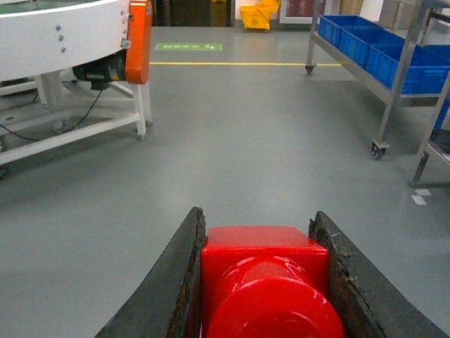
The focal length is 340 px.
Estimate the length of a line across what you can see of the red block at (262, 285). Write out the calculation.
Actual size: about 3.0 cm
Edges: (203, 285), (327, 285)
Size in pixels = 327 - 203 = 124 px
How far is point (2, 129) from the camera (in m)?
1.93
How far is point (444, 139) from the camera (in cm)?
167.6
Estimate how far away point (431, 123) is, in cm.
163.4
